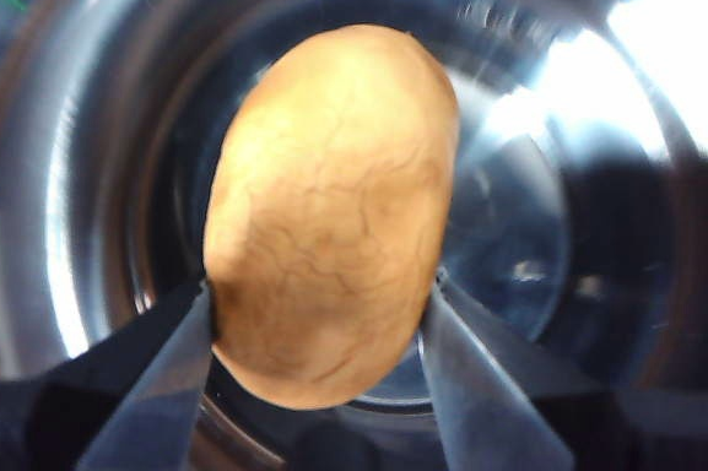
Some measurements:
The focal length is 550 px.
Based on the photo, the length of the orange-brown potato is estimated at 83 millimetres.
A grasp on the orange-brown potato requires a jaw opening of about 50 millimetres.
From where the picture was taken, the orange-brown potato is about 108 millimetres away.
